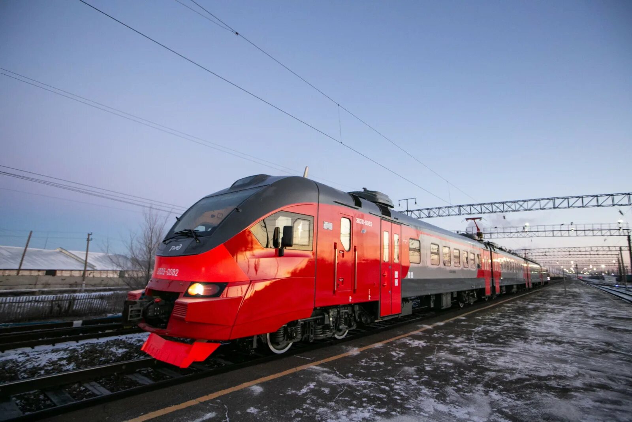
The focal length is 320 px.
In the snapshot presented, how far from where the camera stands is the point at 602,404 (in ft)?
13.9

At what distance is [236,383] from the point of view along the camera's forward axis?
4.63 metres

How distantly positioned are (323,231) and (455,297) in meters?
11.2

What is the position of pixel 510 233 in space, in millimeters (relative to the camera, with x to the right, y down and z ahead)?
(27293, 3152, 44438)

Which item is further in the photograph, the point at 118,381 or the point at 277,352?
the point at 277,352

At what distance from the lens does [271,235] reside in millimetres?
5551

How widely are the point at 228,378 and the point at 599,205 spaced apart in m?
32.6

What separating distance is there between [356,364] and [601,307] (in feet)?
64.6

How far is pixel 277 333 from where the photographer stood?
19.9 ft

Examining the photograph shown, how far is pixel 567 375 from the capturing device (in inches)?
213

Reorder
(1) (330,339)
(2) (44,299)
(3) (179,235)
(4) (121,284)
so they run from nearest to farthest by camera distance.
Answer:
(3) (179,235) → (1) (330,339) → (2) (44,299) → (4) (121,284)

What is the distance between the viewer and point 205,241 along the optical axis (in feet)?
16.5

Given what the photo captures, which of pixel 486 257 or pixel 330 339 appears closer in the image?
pixel 330 339

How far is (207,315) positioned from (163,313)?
89 centimetres

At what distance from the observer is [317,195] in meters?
6.59

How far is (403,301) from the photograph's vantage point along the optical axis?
987cm

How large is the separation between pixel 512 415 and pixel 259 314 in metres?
3.64

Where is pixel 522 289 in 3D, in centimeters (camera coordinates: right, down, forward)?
(2309, 878, 3544)

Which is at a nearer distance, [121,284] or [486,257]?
[486,257]

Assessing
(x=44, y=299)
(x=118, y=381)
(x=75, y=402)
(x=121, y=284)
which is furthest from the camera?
(x=121, y=284)

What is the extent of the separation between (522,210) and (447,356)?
27.9 m

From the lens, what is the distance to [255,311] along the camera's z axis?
509cm

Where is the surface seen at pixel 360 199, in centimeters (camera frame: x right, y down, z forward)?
(115, -30, 823)
